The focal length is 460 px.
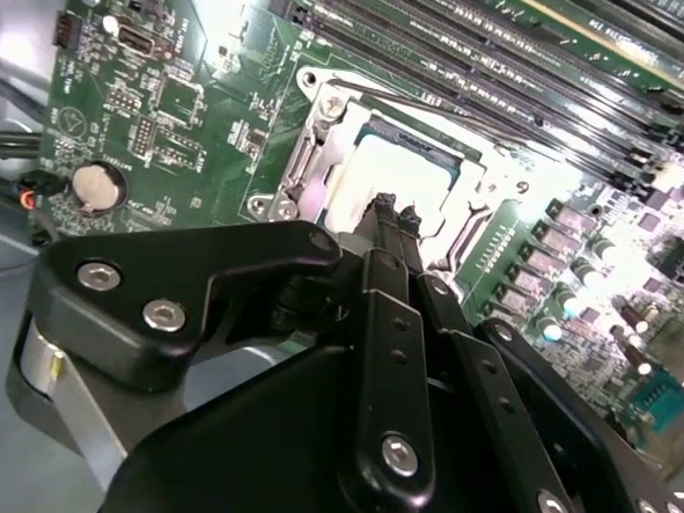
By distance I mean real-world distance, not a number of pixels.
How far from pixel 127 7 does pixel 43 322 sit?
14.0 centimetres

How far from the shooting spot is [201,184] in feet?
0.65

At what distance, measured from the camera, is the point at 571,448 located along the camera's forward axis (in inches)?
3.63

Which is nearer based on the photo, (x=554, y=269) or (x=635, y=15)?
(x=635, y=15)

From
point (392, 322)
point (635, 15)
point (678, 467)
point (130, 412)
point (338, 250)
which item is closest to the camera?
point (130, 412)

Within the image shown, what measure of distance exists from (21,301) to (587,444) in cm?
20.1

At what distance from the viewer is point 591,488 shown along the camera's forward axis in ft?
0.27

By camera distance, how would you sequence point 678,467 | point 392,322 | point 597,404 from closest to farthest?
point 392,322
point 678,467
point 597,404

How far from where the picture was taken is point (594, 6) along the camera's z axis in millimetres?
154

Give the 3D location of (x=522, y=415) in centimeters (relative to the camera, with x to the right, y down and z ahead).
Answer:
(3.3, 2.9, 8.2)

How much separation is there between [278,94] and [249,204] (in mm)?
47

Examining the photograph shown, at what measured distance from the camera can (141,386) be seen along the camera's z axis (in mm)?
70

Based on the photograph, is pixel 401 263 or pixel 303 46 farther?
pixel 303 46

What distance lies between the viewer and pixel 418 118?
0.17 m

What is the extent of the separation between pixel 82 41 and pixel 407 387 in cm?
18.7

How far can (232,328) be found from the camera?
9.9 centimetres

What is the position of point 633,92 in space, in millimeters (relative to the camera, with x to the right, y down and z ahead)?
(106, -60, 164)

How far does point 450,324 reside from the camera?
108 mm

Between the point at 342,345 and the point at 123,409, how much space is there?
40 millimetres

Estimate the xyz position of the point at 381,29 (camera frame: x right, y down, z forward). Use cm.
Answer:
(1.4, -8.2, 16.5)

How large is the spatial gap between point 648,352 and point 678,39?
0.422 feet

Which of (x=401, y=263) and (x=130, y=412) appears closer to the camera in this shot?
(x=130, y=412)

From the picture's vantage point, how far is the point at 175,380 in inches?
2.85
